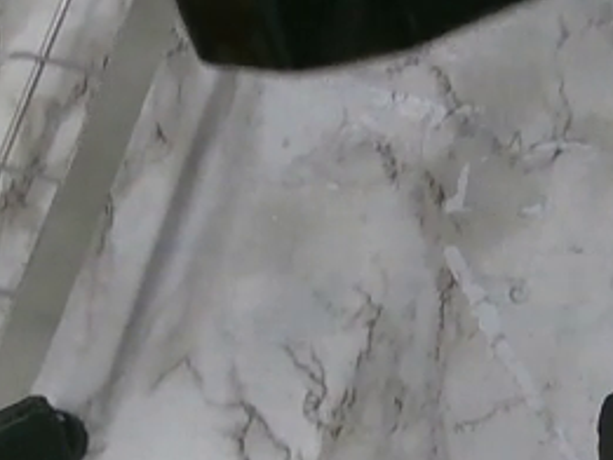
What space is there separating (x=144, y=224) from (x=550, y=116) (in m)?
0.149

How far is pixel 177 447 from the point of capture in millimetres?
313

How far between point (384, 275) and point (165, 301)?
0.077 m

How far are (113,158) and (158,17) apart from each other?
0.060 m

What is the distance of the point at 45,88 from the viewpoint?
14.02 inches

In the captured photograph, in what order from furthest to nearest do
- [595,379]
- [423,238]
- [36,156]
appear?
1. [36,156]
2. [423,238]
3. [595,379]

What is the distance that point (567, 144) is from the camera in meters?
0.319

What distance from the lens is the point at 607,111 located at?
12.59 inches

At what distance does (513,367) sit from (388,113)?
10.0cm

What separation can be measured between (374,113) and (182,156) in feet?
0.233

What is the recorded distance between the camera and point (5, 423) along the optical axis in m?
0.130

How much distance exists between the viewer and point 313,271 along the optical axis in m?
0.321

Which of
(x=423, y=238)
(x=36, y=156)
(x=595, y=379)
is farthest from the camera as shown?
(x=36, y=156)

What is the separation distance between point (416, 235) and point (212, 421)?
0.095m

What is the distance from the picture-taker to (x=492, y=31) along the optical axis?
13.16 inches

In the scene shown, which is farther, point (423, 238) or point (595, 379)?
point (423, 238)

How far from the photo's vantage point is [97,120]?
29.5cm

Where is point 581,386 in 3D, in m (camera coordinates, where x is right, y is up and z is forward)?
(0.091, -0.052, 0.297)

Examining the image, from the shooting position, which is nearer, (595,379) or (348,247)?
(595,379)

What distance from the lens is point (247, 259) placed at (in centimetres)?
32.6

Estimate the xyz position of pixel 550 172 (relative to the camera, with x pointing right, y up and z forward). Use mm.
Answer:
(85, 20, 317)

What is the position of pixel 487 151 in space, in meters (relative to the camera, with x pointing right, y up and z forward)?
(0.064, 0.027, 0.323)
